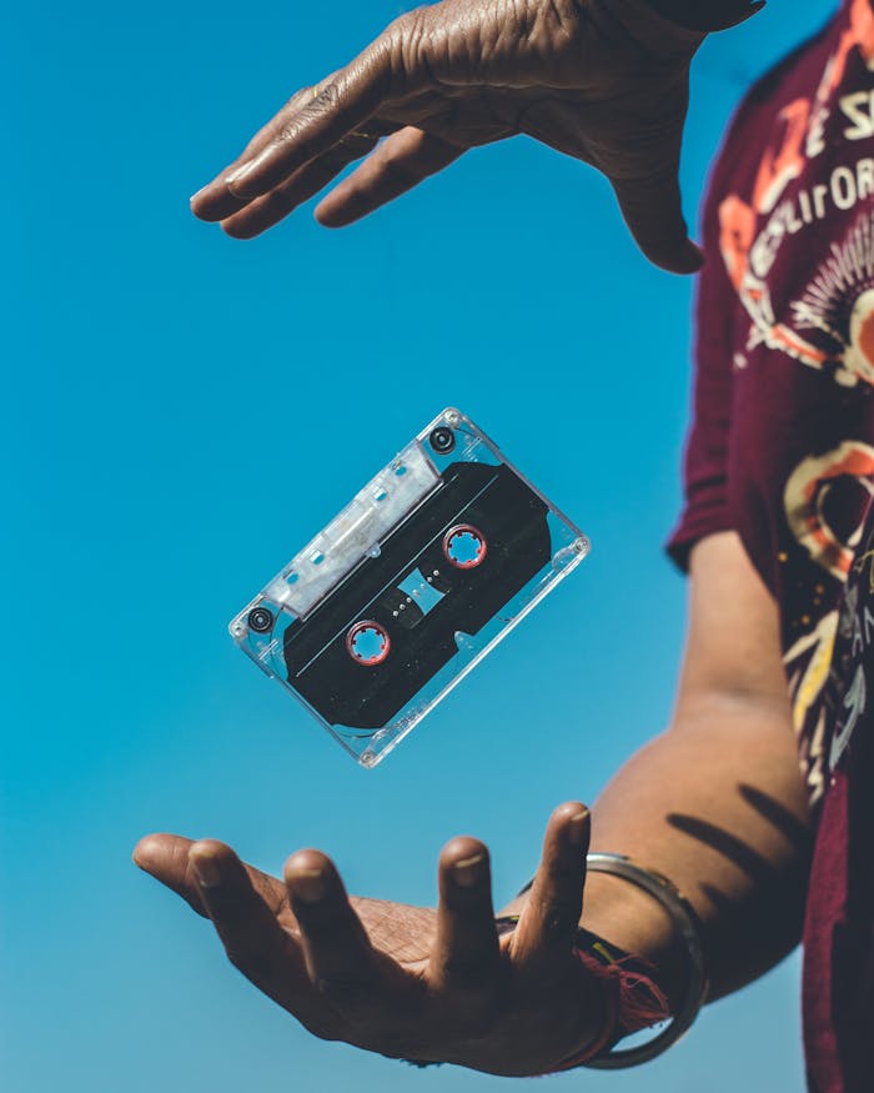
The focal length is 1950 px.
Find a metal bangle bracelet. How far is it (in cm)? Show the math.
Position in the image: (693, 951)
Edge pixels: (653, 871), (661, 1053)
Span in pixels = sqrt((661 - 653)^2 + (1053 - 871)^2) = 182 px
Physical span: about 6.3 cm
Distance = focal length * physical span / span in pixels = 1950 * 6.3 / 182 = 67.5 cm
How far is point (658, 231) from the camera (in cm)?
68.1
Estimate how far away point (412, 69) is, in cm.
61.5
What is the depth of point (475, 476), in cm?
68.5
